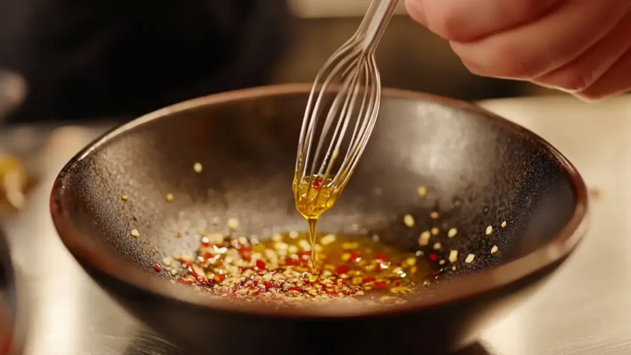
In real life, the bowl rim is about 156 mm long.
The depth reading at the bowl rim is 291 mm.
